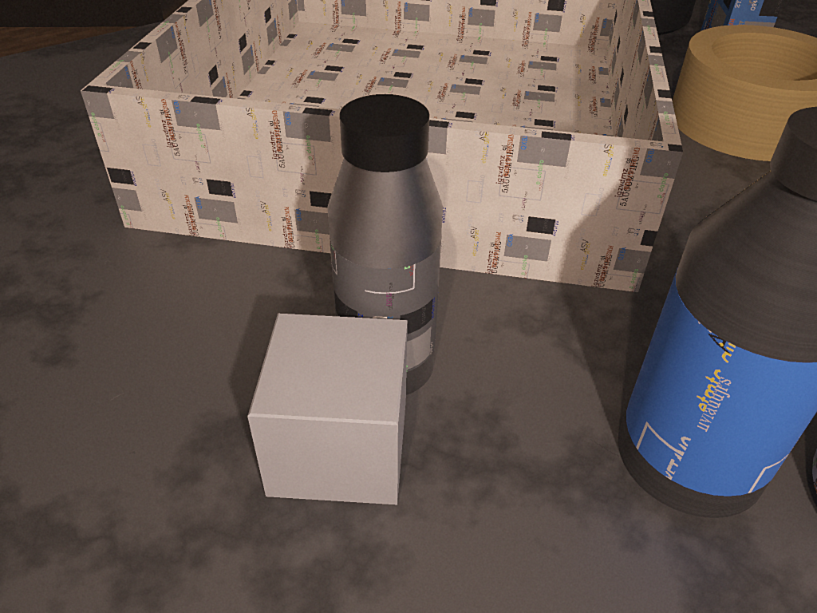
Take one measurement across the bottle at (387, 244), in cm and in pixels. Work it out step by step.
Real span ~ 4.0 cm
Endpoints: (330, 244), (440, 244)
Span in pixels = 440 - 330 = 110 px
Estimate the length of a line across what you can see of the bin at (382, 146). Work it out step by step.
Real span ~ 27.9 cm
Endpoints: (98, 146), (681, 146)
Span in pixels = 681 - 98 = 583 px
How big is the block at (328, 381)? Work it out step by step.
Real span ~ 6.8 cm
Endpoints: (321, 499), (332, 316)
Span in pixels = sqrt((332 - 321)**2 + (499 - 316)**2) = 183 px
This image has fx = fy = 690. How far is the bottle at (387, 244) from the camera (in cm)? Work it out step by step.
Depth = focal length * real span / span in pixels = 690 * 4.0 / 110 = 25.1 cm
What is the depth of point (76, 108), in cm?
48.5
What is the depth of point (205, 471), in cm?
26.8
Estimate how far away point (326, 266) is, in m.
0.360
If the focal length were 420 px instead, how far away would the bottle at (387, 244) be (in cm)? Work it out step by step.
Depth = focal length * real span / span in pixels = 420 * 4.0 / 110 = 15.3 cm
